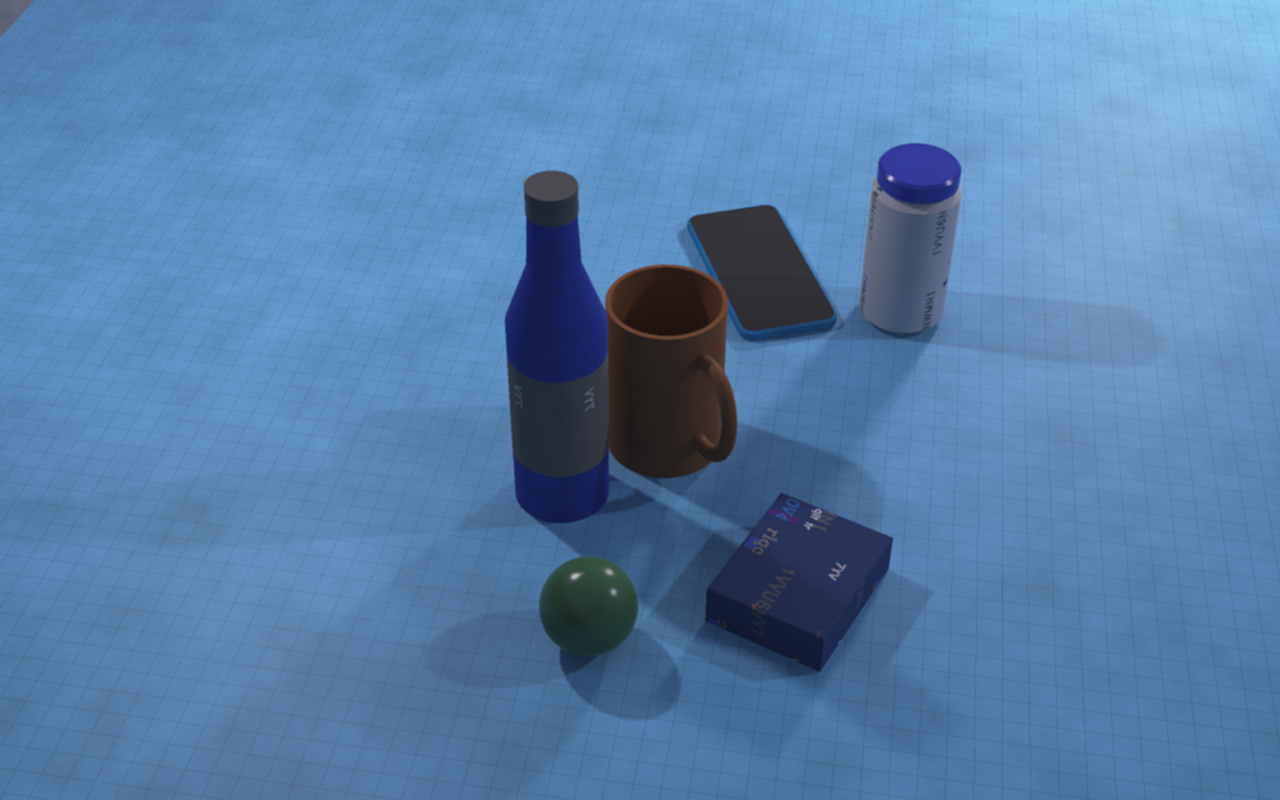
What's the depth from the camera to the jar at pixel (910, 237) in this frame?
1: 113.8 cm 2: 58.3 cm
1: 113.8 cm
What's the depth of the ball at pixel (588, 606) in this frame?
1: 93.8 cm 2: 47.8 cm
1: 93.8 cm
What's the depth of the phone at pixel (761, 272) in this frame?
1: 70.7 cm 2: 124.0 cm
2: 124.0 cm
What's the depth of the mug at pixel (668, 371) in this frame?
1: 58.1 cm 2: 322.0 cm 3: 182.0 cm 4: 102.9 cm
4: 102.9 cm
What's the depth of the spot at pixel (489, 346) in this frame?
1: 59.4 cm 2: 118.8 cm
2: 118.8 cm
